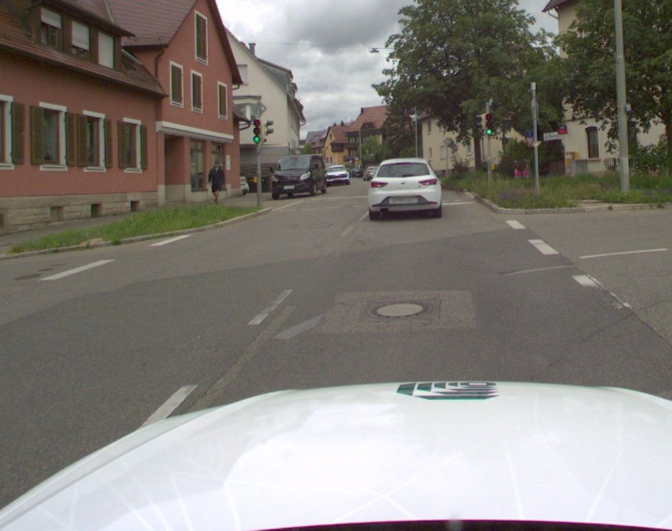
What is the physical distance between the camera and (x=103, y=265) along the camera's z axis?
10.3 m

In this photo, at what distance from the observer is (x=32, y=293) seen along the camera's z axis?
8.54 m

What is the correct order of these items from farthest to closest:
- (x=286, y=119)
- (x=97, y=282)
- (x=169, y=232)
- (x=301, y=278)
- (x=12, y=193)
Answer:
(x=286, y=119)
(x=12, y=193)
(x=169, y=232)
(x=97, y=282)
(x=301, y=278)

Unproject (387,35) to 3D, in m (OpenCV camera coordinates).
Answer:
(2.66, -11.52, 29.60)

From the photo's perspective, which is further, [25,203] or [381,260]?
[25,203]

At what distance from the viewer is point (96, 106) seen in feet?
64.8

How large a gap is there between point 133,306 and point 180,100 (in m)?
19.3

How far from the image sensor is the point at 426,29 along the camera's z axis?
94.3 feet

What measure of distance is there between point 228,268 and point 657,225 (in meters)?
7.64

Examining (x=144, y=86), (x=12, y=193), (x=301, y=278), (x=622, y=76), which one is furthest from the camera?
(x=144, y=86)

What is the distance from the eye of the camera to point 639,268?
6.98m

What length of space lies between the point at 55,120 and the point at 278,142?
24.7m

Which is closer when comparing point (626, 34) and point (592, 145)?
point (626, 34)

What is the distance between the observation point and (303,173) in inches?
1091

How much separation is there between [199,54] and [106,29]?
23.5 feet

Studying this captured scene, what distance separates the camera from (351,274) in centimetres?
800

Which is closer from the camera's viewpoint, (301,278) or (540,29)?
(301,278)

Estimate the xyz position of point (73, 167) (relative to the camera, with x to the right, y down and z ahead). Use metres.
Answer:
(-7.37, -2.92, 18.77)

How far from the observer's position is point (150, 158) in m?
23.1

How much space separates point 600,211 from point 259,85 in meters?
32.4

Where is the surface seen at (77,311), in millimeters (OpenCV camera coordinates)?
(-2624, 406, 7114)

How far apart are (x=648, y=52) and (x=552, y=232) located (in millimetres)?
10193

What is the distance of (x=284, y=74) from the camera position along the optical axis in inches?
1767
